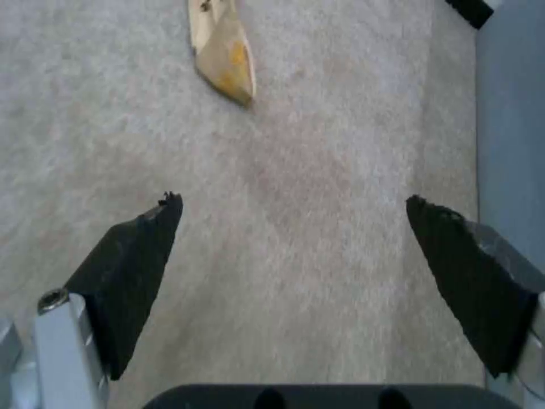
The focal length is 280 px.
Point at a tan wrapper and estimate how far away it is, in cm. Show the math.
Pixel: (222, 51)
Endpoints: (194, 57), (250, 46)
Size in pixels = √((250 − 194)² + (57 − 46)²) = 57 px
True size ≈ 6.2 cm
Depth = focal length × true size ÷ size in pixels = 280 × 6.2 ÷ 57 = 30.5 cm
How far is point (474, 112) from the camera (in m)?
0.566
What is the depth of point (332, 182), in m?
0.324
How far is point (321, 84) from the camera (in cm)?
39.4
